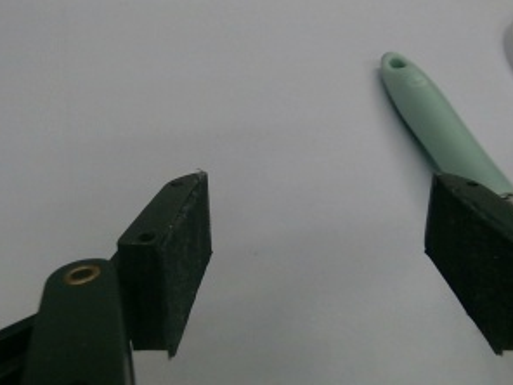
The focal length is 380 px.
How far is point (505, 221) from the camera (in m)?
0.075
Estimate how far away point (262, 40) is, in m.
0.246
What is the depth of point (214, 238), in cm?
15.7
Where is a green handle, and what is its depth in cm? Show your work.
Pixel: (456, 153)
Edge pixels: (424, 147), (459, 119)
Apparent span = √((459 - 424)² + (147 - 119)²) = 45 px
Real span ≈ 2.3 cm
Depth = focal length · real span / apparent span = 380 · 2.3 / 45 = 19.4 cm
